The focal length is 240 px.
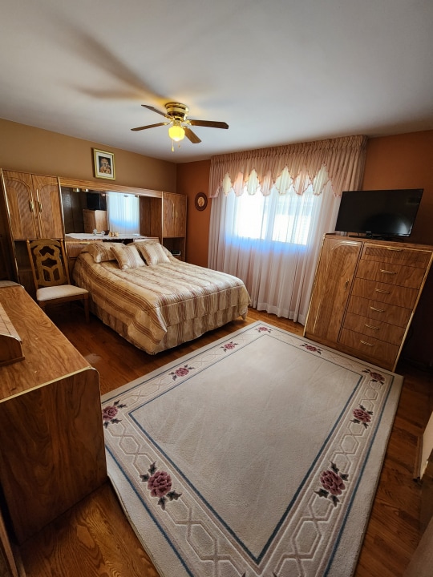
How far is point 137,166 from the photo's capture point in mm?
4176

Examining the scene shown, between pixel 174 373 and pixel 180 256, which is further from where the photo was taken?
pixel 180 256

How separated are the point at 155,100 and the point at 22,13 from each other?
1058 mm

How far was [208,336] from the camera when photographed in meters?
2.92

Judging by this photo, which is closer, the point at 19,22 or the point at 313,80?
the point at 19,22

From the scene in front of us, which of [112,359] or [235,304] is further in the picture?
[235,304]

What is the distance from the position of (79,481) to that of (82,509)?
14 cm

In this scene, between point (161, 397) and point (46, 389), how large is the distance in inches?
42.0

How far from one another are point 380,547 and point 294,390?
1016 mm

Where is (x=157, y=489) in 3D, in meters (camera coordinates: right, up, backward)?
(-0.32, -1.08, -1.26)

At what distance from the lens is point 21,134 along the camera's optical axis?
9.70 feet

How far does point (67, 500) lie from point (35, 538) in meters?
0.15

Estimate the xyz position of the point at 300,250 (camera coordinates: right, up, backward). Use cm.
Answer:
(119, 54, -333)

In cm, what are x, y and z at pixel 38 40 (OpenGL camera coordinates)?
(-108, 151, -143)

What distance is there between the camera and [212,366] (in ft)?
7.61

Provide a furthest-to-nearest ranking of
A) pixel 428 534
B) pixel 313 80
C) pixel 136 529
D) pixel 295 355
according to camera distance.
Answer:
pixel 295 355 > pixel 313 80 > pixel 136 529 > pixel 428 534

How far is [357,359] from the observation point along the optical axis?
8.51 feet

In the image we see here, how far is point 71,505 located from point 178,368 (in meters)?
1.20

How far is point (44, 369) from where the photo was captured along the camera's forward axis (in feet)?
3.38

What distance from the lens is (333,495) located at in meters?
1.29

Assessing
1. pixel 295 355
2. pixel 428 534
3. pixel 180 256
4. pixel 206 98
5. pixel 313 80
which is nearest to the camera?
pixel 428 534

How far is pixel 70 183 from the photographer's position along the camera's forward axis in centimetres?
323

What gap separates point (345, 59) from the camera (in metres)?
1.44
